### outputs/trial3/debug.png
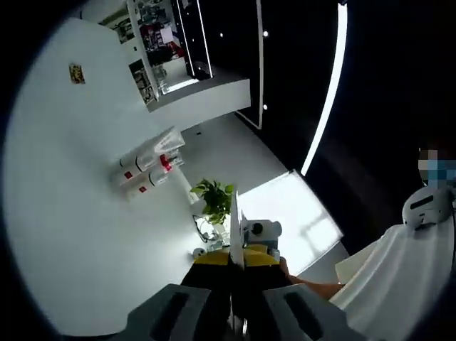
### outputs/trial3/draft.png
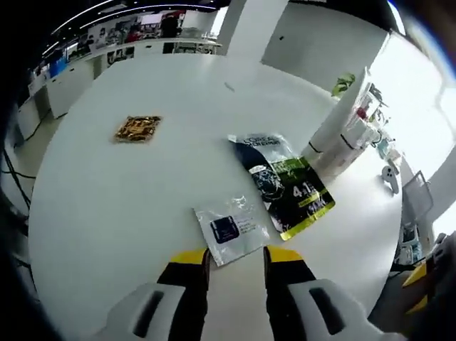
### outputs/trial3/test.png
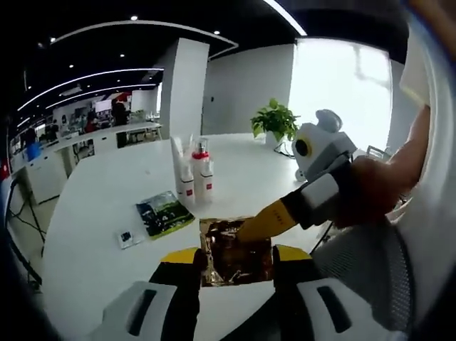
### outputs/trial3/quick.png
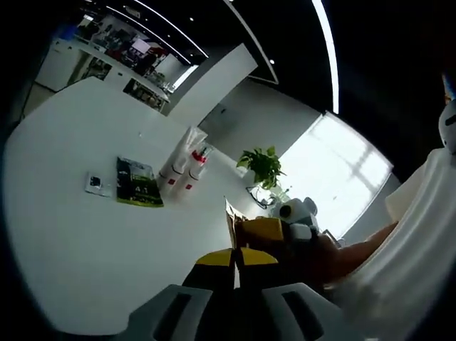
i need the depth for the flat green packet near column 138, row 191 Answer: 0.28 m
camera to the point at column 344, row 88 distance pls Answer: 1.59 m
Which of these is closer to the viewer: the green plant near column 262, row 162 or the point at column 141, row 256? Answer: the point at column 141, row 256
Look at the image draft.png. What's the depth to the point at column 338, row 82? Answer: 0.65 m
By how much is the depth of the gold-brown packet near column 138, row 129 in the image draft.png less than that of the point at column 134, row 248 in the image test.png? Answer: 0.05 m
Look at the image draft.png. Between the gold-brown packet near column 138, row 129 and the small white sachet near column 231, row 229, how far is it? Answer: 0.18 m
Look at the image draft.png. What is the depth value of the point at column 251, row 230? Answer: 0.14 m
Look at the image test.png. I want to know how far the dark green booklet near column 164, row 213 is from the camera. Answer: 0.33 m
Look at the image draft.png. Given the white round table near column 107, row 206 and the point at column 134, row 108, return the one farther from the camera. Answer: the point at column 134, row 108
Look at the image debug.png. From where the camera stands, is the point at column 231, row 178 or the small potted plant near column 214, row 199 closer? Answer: the small potted plant near column 214, row 199
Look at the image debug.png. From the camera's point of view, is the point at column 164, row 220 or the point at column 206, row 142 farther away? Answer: the point at column 206, row 142
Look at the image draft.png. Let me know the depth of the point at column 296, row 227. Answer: 0.15 m
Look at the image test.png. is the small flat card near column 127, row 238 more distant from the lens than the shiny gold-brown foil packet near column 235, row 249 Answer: yes
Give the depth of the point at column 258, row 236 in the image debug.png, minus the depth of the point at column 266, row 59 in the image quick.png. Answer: -1.91 m
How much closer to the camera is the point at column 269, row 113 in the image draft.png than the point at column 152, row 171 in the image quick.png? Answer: 0.09 m
